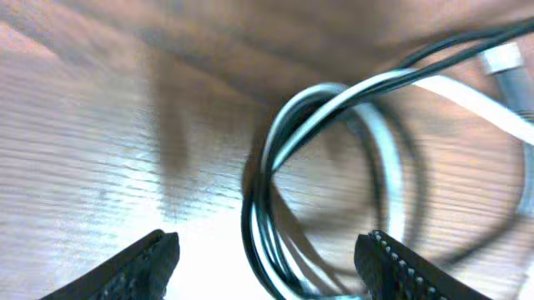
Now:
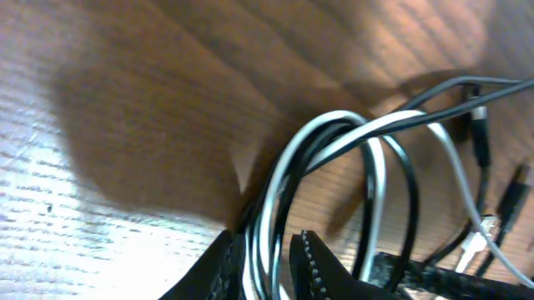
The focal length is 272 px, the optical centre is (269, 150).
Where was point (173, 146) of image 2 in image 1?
[175, 140]
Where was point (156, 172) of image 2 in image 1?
[166, 161]
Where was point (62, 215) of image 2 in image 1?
[111, 197]
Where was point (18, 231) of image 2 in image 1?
[89, 209]
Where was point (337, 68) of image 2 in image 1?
[297, 55]
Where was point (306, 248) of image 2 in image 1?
on the gripper
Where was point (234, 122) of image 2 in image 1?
[217, 116]
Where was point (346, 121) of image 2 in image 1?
[317, 98]
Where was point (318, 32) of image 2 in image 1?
[271, 30]
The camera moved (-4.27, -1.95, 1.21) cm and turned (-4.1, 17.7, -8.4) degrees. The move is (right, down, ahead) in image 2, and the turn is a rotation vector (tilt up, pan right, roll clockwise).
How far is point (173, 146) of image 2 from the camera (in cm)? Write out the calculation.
In image 1: (175, 140)
Lens distortion: small
Corrected for the turn = (175, 140) rotated by (4.1, -17.7, 8.4) degrees = (70, 94)
Shift in x = 70 - 173 = -103 px
Pixels from centre = 70 - 269 = -199 px
Depth = (focal length * move right - pixels from centre * move ahead) / shift = (272 * (-4.27) - (-199) * 1.21) / (-103) = (-1161.44 - (-240.79)) / (-103) = -920.65 / (-103) = 8.9 cm
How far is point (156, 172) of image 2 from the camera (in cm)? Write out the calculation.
In image 1: (166, 161)
Lens distortion: small
Corrected for the turn = (166, 161) rotated by (4.1, -17.7, 8.4) degrees = (54, 117)
Shift in x = 54 - 156 = -102 px
Pixels from centre = 54 - 269 = -215 px
Depth = (focal length * move right - pixels from centre * move ahead) / shift = (272 * (-4.27) - (-215) * 1.21) / (-102) = (-1161.44 - (-260.15)) / (-102) = -901.29 / (-102) = 8.8 cm
